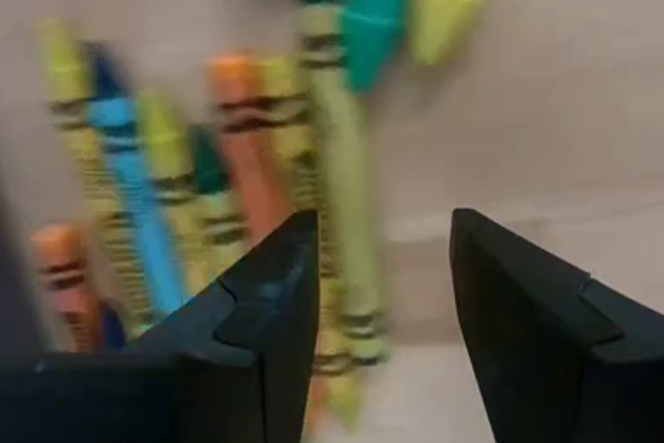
With respect to the gripper tips, the lateral displacement of the blue crayon at pixel <112, 110> is 2 in to the left.
With respect to the gripper tips, the lateral displacement of the orange crayon at pixel <236, 84> is 1 in to the left.
For the arm to point straight at the orange crayon at pixel <236, 84>, its up/down shift in the gripper's own frame is 1 in up.
The orange crayon at pixel <236, 84> lies at roughly 4 in from the camera.
